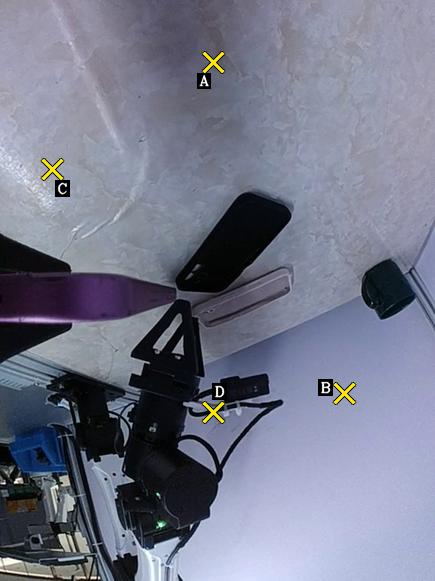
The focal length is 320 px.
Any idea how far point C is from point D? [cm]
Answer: 27.8
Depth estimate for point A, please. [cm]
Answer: 18.0
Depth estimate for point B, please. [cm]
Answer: 66.5
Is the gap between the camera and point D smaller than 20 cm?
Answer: nope
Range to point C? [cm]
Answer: 20.8
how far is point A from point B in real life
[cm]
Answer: 68.6
